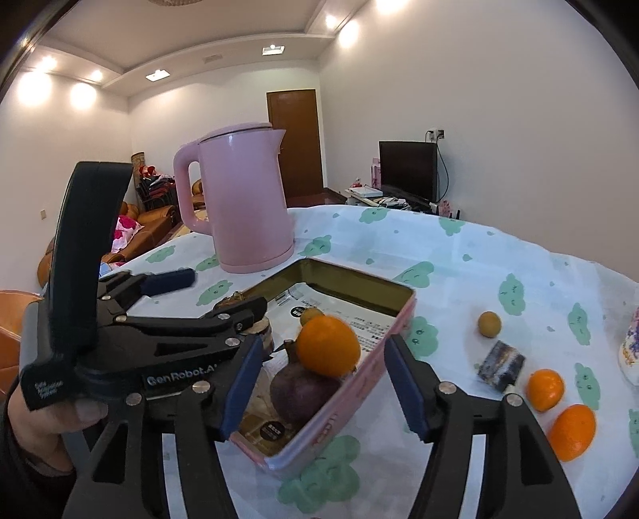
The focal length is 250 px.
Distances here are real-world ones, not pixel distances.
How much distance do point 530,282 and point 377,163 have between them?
2.298 metres

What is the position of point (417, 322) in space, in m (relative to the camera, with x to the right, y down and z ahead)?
(0.102, 0.051, 0.249)

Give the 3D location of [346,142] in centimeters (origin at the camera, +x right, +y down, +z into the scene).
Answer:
(32.5, -180.9, 298.0)

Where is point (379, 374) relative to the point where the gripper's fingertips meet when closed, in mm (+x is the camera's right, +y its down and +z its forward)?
(45, 44, 56)

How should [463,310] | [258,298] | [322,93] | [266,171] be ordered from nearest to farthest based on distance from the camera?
[258,298], [463,310], [266,171], [322,93]

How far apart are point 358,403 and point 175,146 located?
4591mm

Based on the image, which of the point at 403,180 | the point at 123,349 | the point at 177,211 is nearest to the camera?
the point at 123,349

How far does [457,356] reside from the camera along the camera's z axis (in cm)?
20.0

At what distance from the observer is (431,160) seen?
1.433m

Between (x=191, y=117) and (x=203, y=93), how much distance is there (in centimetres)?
48.7

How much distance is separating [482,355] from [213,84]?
475.0 cm

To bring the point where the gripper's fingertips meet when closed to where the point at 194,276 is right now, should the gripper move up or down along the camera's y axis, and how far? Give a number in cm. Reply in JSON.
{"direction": "up", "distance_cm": 3.6}

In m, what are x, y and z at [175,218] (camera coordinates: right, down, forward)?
(-2.050, -0.793, 2.920)

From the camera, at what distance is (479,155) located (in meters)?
1.155

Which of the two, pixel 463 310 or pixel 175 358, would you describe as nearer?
pixel 175 358

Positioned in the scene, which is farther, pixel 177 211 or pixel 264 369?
pixel 177 211

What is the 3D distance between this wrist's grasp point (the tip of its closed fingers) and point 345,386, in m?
0.036

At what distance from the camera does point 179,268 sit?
0.403 meters

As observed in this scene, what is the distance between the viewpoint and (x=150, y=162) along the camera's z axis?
317.5cm

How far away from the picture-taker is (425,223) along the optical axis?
35.5 cm

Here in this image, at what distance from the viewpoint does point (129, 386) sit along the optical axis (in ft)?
0.228

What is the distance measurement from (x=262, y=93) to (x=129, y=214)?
113.27 inches

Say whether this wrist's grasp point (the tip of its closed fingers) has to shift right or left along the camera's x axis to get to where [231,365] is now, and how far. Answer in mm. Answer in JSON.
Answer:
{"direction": "left", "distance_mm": 36}

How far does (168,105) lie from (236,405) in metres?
4.830

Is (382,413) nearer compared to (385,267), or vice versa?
(382,413)

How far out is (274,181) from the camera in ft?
1.158

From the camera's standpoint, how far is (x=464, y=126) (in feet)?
3.861
